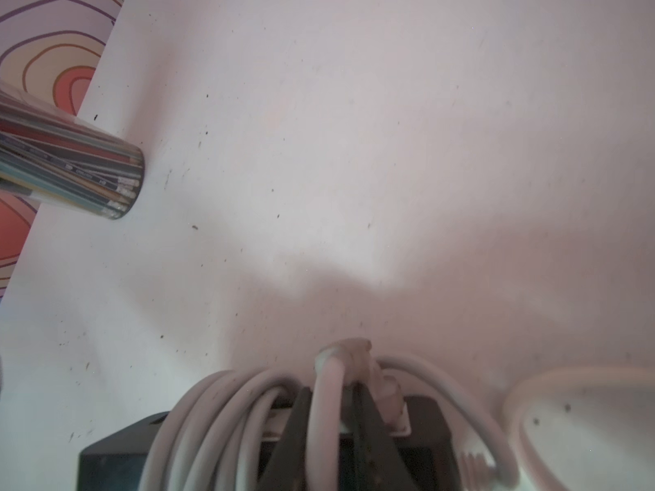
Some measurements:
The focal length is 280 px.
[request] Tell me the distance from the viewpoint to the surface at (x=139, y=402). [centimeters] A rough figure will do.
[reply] I'd say 24 centimeters.
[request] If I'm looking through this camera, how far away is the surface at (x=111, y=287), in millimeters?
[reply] That's 293 millimeters.
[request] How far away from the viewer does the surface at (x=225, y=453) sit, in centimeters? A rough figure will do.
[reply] 10 centimeters or so.
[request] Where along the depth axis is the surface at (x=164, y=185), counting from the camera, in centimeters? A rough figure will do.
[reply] Maybe 28 centimeters.
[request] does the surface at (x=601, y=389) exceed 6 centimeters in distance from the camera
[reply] yes
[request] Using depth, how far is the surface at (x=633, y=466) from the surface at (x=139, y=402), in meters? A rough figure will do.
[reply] About 0.31 meters.
